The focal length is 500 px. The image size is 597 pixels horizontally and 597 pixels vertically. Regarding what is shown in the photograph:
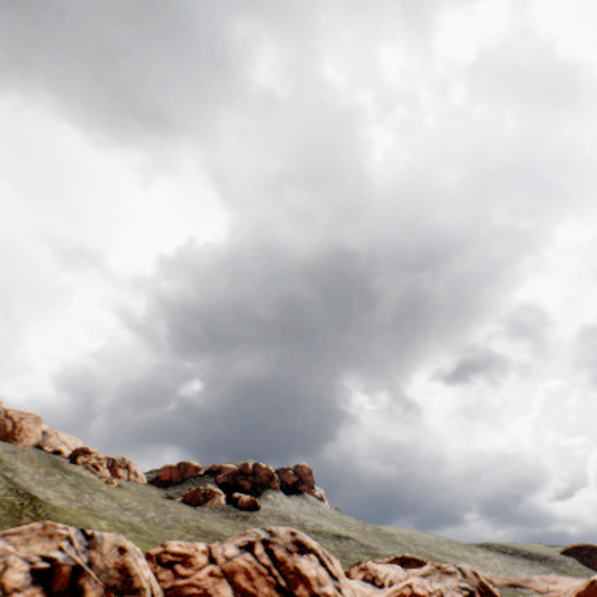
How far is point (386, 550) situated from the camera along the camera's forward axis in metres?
69.2

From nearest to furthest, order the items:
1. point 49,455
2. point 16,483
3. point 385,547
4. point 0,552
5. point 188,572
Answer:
point 0,552 → point 188,572 → point 16,483 → point 385,547 → point 49,455

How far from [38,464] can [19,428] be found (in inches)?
496

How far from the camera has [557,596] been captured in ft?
167

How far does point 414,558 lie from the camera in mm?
58234

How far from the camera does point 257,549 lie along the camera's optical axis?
36887mm

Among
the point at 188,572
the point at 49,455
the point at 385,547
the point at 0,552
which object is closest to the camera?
the point at 0,552

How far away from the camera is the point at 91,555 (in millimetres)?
28325

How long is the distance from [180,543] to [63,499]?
27.9 m

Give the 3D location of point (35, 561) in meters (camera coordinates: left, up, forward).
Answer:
(12.24, -12.76, 24.98)

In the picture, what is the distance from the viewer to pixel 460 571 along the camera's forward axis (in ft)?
135

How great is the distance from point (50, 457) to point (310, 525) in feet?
130

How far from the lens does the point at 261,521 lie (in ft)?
245

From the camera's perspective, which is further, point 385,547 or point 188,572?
point 385,547

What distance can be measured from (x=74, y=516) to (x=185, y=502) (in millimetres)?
29704

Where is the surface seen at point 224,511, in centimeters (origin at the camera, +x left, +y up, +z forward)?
(1058, -3293, 7596)

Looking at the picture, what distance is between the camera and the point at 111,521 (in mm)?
56473

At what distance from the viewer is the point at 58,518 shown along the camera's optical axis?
50.5 meters

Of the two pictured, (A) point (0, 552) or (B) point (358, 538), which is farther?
(B) point (358, 538)

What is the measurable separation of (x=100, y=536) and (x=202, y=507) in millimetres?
52518

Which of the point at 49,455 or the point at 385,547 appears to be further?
the point at 49,455

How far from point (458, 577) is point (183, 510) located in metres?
46.1

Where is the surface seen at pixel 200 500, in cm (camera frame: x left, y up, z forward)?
(1466, -3256, 7969)
